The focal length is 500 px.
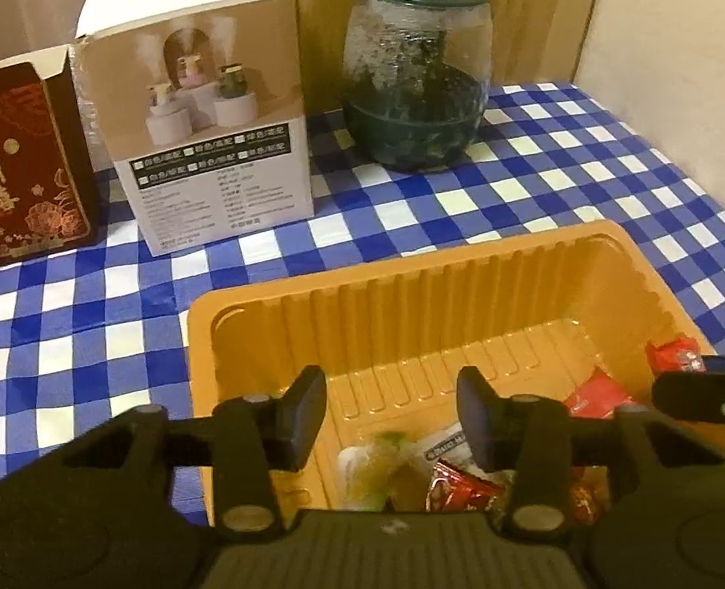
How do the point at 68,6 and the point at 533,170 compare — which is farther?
the point at 68,6

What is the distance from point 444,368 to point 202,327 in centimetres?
14.6

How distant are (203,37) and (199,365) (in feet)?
0.583

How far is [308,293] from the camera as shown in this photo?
0.842 ft

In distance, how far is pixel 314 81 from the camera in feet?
1.423

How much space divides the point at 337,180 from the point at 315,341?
18.1 centimetres

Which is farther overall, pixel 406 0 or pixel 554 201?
pixel 554 201

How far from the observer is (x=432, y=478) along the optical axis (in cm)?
22.4

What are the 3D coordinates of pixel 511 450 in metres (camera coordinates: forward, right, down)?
(0.094, 0.030, 0.032)

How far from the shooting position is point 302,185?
35.0cm

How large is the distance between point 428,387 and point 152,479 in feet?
0.761

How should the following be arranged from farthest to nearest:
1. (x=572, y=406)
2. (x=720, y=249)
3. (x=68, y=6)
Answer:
(x=68, y=6), (x=720, y=249), (x=572, y=406)

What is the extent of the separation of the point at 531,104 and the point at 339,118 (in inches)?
8.78

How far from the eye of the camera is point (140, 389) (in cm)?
28.4

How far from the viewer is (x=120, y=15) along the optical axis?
0.743 ft

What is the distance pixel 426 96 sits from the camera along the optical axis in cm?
34.8

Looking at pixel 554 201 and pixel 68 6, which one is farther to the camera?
pixel 68 6

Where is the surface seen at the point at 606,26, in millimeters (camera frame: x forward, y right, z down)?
(478, 291, -319)

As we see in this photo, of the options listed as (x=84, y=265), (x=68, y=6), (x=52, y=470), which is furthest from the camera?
(x=68, y=6)

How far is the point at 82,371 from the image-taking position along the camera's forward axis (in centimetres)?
28.7

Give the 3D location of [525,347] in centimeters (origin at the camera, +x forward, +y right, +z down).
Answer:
(30.9, 10.5, 3.5)

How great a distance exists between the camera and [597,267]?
297mm

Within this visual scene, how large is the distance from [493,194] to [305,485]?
28.0 cm
